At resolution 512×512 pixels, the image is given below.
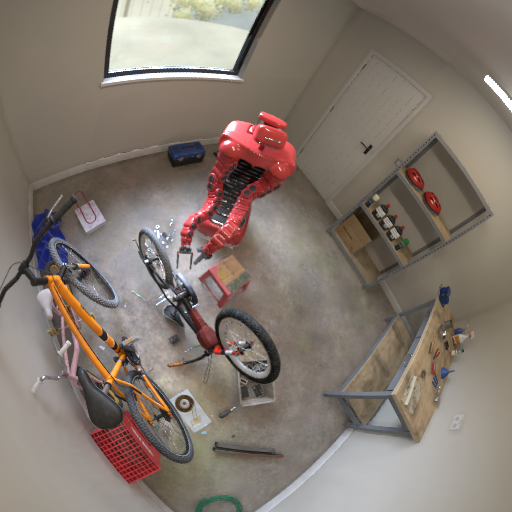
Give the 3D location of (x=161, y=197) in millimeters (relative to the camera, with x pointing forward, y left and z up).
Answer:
(2081, 940, 582)

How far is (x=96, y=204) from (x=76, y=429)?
187.1 centimetres

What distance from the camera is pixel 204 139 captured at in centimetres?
257.6

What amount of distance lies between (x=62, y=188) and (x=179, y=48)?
9.243 ft

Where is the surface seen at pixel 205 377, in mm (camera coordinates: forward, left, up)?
(1542, 386, -929)

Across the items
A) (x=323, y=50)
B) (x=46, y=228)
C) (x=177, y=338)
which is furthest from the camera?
(x=323, y=50)

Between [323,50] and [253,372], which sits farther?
[323,50]

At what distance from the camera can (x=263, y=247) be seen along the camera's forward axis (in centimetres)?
229.7

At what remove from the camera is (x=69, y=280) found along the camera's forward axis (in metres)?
0.936

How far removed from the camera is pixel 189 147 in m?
2.273

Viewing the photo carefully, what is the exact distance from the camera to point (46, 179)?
60.13 inches

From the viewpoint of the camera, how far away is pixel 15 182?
41.46 inches

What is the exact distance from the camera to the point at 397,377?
4.282 feet

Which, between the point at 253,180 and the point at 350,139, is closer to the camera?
the point at 253,180

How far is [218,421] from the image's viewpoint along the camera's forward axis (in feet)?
4.621

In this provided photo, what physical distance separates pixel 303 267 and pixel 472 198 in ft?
6.688

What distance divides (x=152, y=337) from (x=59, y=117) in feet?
6.680

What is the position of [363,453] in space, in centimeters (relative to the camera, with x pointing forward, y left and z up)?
(125.6, -91.1, -167.4)

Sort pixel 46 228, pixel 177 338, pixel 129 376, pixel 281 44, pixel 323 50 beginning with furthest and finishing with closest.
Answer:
pixel 323 50 → pixel 281 44 → pixel 177 338 → pixel 129 376 → pixel 46 228

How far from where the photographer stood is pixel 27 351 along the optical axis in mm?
697

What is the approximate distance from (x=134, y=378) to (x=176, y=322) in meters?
0.584

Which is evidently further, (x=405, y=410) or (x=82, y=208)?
(x=82, y=208)

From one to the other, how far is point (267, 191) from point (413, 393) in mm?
1818
